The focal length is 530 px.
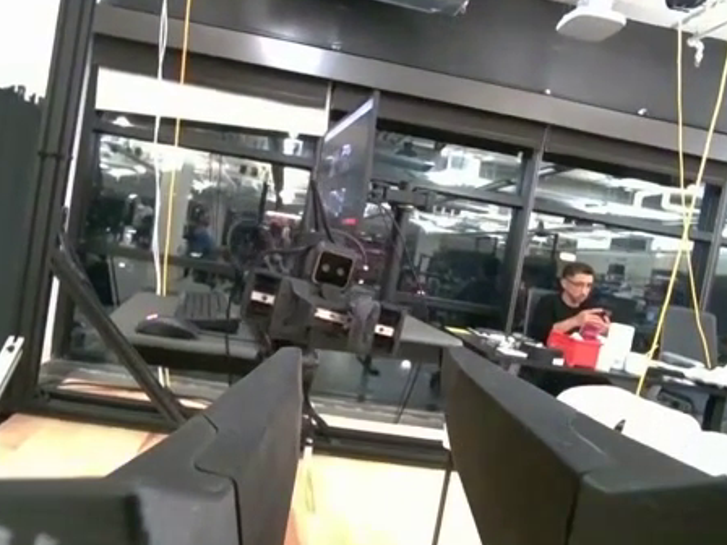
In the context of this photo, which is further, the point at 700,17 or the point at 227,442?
the point at 700,17

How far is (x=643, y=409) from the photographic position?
0.427 meters

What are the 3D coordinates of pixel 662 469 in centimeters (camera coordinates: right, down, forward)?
(3.4, 2.3, 6.2)

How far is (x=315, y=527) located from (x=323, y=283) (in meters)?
0.272

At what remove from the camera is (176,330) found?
3.486 ft

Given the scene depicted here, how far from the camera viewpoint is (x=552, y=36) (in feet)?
11.913

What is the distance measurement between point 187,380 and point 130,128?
2.881 meters

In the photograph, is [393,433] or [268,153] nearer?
[393,433]

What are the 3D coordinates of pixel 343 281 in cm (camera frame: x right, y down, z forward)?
(-2.6, 1.1, 63.7)

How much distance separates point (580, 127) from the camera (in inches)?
145.51

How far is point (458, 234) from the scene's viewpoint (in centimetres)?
373.6

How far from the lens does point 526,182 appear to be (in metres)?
3.779

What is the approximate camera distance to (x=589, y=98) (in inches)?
145.40

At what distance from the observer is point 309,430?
775 millimetres

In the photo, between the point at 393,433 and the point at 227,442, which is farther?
the point at 393,433

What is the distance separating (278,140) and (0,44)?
1.643m

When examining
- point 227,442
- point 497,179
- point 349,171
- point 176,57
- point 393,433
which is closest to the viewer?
point 227,442

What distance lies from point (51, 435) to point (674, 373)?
2980 mm

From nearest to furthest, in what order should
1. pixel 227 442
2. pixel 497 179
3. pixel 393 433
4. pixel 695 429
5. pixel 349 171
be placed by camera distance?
pixel 227 442
pixel 695 429
pixel 393 433
pixel 349 171
pixel 497 179

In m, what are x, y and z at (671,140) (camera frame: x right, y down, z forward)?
(2.136, -0.922, 3.795)

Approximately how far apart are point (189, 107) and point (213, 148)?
30.2cm

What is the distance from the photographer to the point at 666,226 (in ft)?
12.802

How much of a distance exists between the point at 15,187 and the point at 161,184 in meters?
0.901
